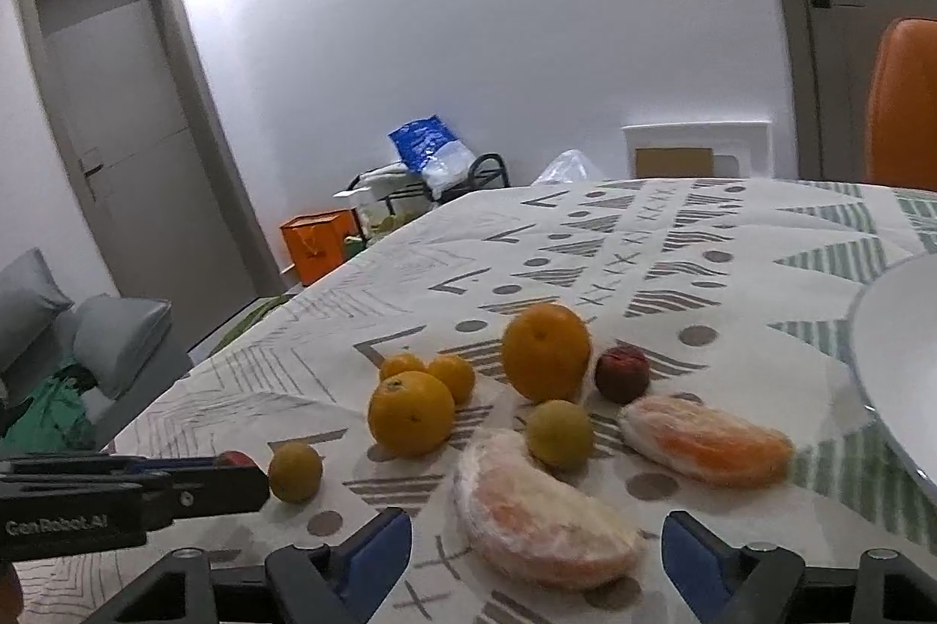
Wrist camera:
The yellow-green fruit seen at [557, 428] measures 3 cm across.
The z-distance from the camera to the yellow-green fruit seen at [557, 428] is 21 cm.
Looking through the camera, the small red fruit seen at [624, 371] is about 24 cm away.
